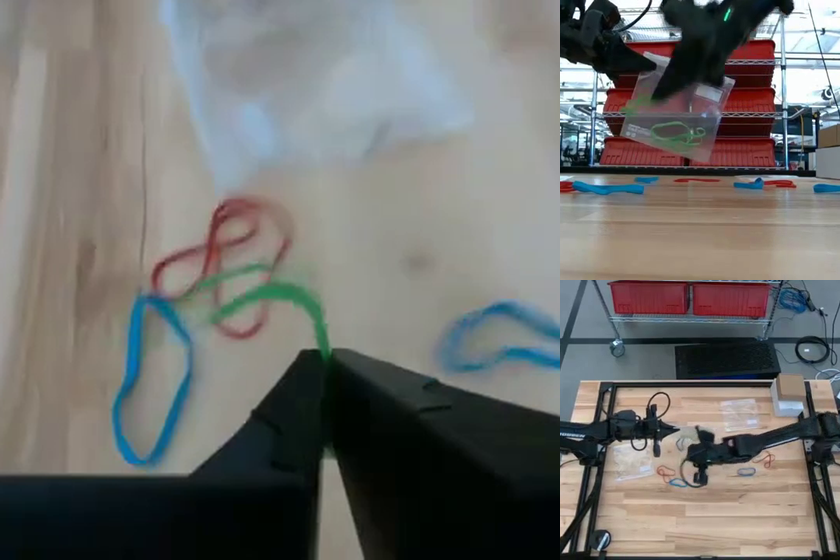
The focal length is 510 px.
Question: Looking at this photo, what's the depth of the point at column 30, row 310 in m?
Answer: 0.243 metres

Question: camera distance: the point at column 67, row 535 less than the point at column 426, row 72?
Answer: Yep

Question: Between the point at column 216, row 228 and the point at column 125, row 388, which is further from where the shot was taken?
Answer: The point at column 216, row 228

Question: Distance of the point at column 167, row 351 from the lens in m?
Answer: 0.238 metres

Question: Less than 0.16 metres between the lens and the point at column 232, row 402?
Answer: Nope

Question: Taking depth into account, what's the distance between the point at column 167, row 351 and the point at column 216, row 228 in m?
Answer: 0.071 metres

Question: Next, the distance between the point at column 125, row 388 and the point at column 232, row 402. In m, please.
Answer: 0.050 metres

